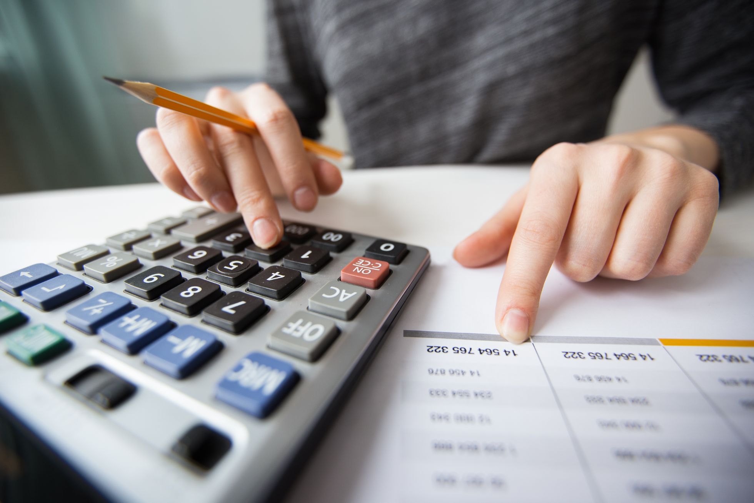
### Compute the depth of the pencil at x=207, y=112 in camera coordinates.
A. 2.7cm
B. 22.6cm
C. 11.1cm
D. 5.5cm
B. 22.6cm

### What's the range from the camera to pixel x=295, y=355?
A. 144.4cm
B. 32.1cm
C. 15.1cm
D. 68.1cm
C. 15.1cm

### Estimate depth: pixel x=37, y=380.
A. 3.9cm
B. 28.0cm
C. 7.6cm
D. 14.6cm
D. 14.6cm

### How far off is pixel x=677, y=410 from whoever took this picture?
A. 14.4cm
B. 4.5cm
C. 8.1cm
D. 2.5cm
A. 14.4cm

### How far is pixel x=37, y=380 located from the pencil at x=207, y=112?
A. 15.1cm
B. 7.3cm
A. 15.1cm

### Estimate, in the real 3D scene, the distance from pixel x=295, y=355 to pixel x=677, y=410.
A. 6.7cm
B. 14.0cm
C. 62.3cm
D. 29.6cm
B. 14.0cm

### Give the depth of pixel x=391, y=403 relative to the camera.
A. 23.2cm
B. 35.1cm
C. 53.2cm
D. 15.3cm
D. 15.3cm

